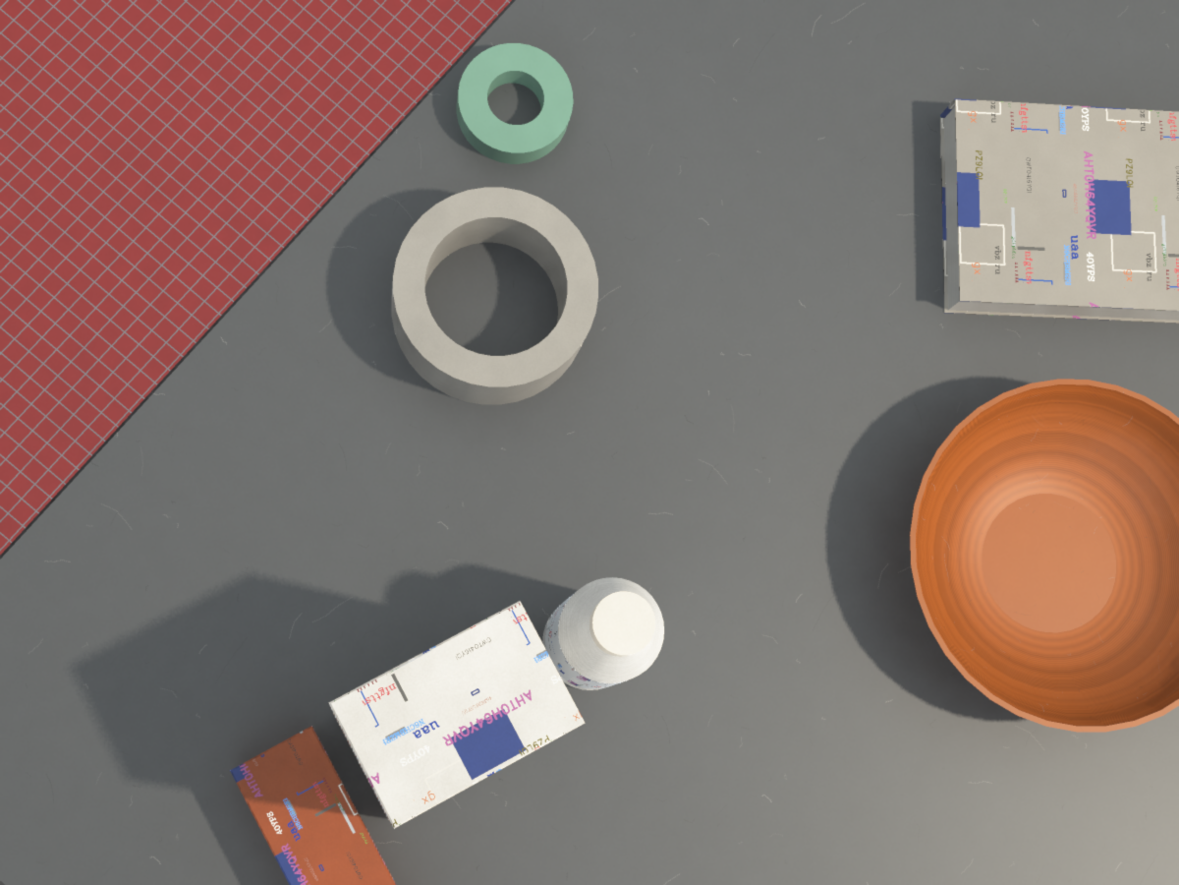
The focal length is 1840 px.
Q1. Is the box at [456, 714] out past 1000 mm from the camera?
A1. no

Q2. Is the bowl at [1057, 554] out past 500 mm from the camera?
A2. yes

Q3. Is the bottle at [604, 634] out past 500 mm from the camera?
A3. yes

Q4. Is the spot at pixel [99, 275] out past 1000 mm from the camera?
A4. yes

